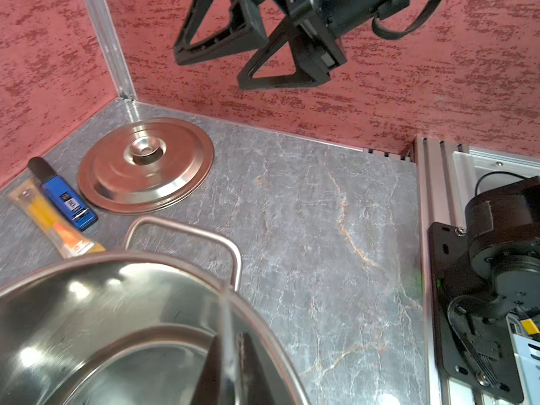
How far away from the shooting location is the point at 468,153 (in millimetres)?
548

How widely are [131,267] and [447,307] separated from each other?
353 millimetres

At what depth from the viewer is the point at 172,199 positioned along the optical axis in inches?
17.06

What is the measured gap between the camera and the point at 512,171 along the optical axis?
1.736 ft

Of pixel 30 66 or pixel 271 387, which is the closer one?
pixel 271 387

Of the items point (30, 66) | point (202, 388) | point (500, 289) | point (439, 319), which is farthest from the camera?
point (30, 66)

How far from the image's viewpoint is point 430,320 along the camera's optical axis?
350 millimetres

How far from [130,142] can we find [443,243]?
0.557 m

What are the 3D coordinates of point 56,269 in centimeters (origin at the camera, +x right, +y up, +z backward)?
(-15.7, -4.6, -17.3)

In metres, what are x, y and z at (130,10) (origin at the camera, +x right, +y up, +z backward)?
(-0.317, 0.408, -0.546)

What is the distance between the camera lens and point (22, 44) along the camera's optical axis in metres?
0.429

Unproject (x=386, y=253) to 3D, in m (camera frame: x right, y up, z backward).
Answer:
(0.161, -0.068, -0.403)

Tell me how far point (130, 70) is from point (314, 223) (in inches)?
24.27

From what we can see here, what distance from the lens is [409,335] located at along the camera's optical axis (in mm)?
337

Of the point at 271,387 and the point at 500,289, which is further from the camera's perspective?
the point at 500,289

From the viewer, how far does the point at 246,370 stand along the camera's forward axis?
0.075 m

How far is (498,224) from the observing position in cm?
26.8

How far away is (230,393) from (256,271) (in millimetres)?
296

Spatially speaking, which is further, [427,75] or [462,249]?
[427,75]

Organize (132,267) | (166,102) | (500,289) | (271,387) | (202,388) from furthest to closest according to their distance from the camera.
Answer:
1. (166,102)
2. (500,289)
3. (132,267)
4. (271,387)
5. (202,388)

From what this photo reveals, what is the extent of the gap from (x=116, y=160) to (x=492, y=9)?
0.637 meters

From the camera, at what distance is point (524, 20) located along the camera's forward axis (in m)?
0.425

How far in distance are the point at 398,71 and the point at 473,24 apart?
106mm
